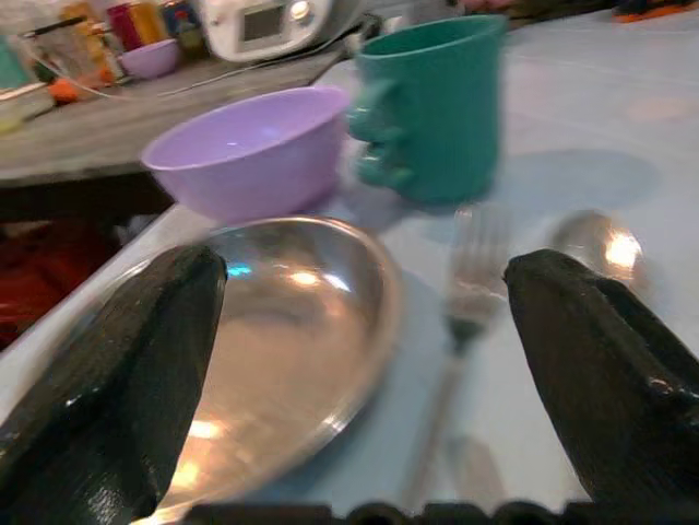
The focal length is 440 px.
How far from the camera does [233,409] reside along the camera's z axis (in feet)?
0.547

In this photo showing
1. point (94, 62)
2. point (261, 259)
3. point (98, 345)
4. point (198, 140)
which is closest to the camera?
point (98, 345)

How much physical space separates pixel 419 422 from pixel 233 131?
0.255m

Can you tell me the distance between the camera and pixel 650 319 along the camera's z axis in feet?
0.222

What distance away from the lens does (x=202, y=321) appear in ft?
0.279

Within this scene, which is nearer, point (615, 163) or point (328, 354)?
point (328, 354)

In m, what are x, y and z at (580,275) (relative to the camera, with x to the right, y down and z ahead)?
(0.042, 0.003, 0.080)

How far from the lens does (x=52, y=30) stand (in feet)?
3.442

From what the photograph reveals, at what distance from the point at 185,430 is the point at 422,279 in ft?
0.436

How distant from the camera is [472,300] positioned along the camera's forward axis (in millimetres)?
176

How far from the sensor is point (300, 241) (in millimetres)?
211

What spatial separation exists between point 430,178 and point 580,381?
162 millimetres

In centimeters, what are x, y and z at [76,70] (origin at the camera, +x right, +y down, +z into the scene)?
(-63.9, -43.6, 103.2)

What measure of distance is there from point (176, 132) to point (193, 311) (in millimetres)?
262

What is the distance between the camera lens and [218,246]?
22.0cm

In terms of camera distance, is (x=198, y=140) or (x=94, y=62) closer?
(x=198, y=140)

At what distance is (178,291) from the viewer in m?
0.074

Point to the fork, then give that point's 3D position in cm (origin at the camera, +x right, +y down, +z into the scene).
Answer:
(465, 295), at (4.7, 1.6, 18.0)
